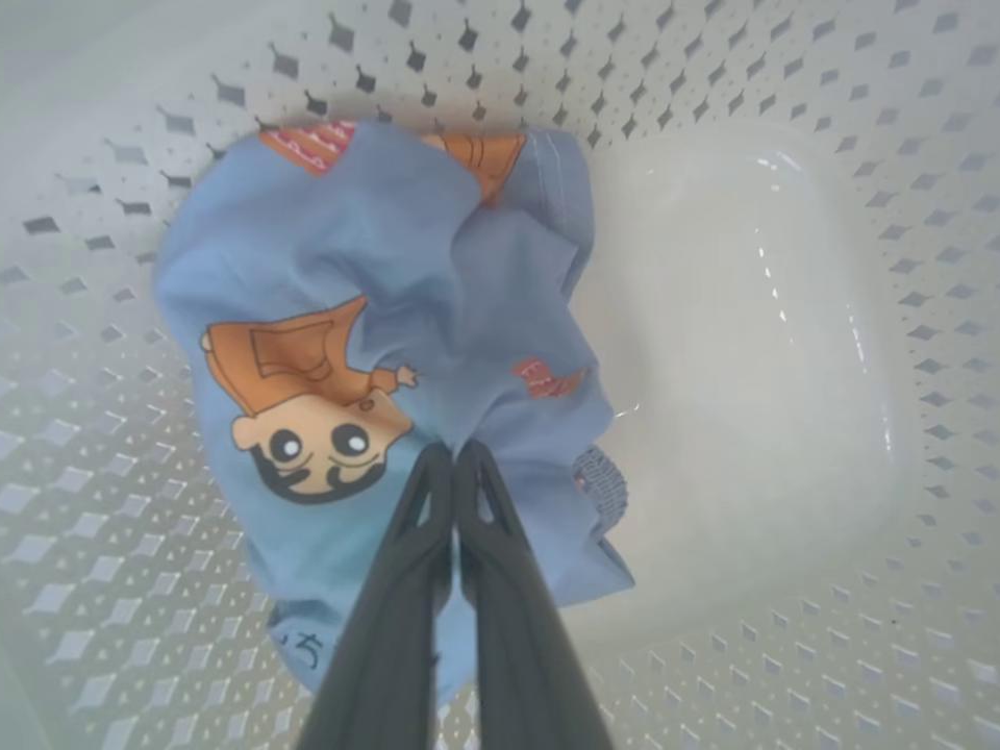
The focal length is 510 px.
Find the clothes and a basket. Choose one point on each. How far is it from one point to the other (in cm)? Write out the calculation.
Clothes: at (366, 311), depth ≈ 11.4 cm
Basket: at (845, 105), depth ≈ 15.7 cm
Gap across the image ≈ 16.0 cm
Depth gap = 15.7 - 11.4 = 4.3 cm
Total distance = √(gap across the image² + depth gap²) = √(16.0² + 4.3²) = 16.6 cm
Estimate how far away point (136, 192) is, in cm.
12.4
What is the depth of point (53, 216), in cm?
11.4
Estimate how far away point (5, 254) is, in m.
0.111
